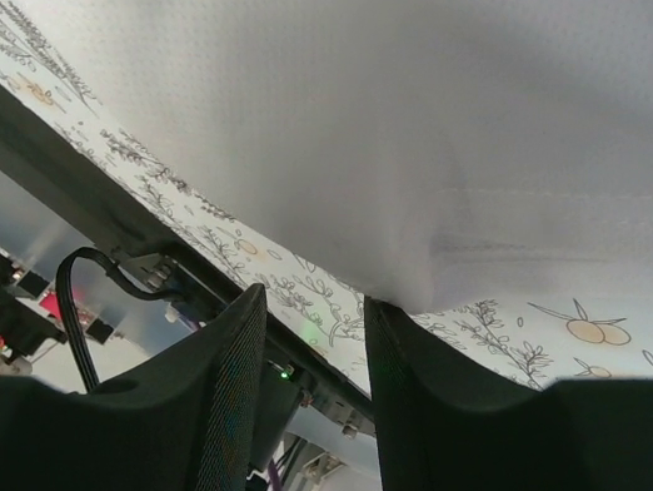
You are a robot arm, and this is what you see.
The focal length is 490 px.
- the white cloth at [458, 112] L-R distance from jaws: Right: 2.8 centimeters.
